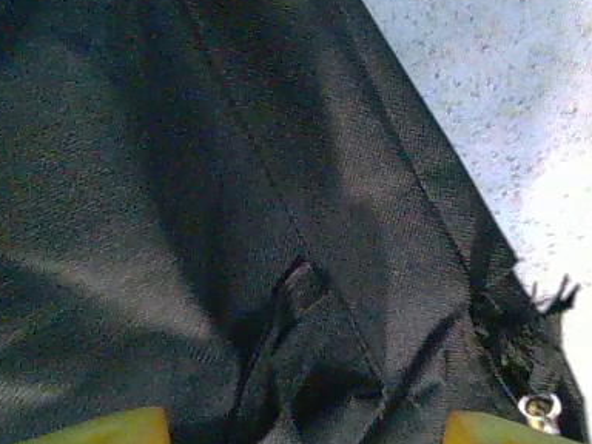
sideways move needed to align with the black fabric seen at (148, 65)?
Left by 0.042 m
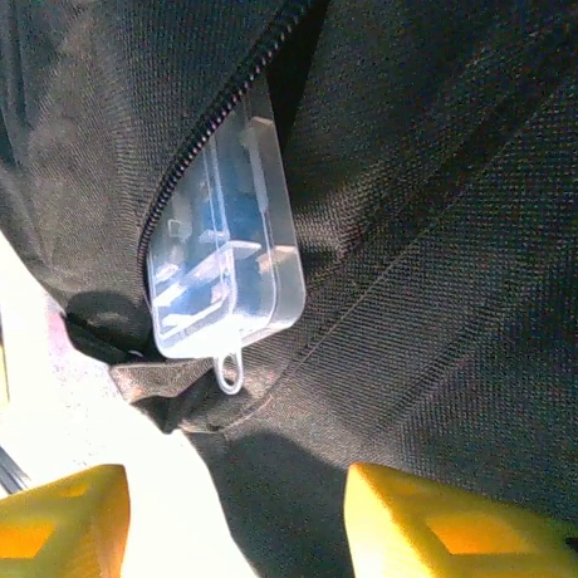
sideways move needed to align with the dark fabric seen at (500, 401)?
Right by 0.059 m
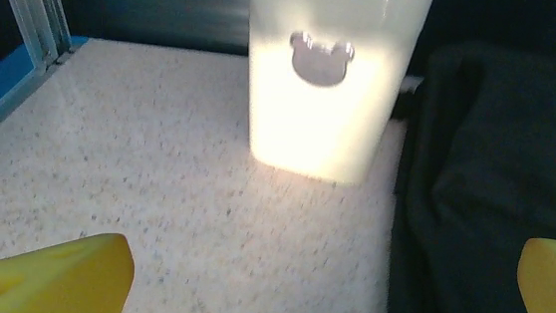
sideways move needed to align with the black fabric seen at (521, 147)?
Right by 0.158 m
